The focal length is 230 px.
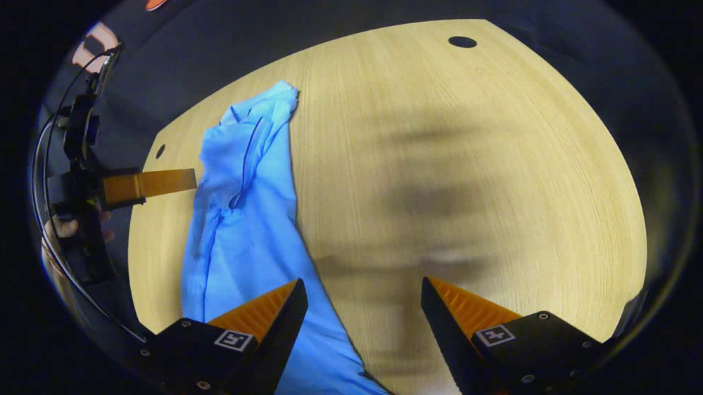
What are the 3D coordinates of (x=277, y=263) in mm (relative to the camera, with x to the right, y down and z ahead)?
(-78, 80, 221)

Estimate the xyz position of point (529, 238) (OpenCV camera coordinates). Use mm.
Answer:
(160, 45, 155)

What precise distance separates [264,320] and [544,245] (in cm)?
22.7

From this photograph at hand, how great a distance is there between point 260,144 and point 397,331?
1.005 ft

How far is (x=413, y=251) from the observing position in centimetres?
19.0

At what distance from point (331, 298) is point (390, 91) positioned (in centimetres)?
29.5

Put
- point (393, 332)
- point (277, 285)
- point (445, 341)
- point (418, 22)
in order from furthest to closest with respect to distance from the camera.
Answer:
point (418, 22) > point (277, 285) > point (393, 332) > point (445, 341)

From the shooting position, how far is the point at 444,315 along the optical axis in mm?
97

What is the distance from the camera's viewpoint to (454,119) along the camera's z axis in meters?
0.226

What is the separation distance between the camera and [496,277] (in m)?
0.155

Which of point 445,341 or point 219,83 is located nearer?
point 445,341

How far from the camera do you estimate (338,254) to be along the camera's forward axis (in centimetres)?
21.2

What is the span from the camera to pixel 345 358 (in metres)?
0.165

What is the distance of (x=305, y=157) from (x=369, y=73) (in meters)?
0.187

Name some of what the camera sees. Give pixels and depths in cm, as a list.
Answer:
- shirt (243, 225): 25.7 cm

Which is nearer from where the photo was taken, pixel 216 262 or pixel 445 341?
pixel 445 341

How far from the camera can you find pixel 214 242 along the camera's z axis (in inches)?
10.47

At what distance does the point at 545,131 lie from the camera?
18.0cm
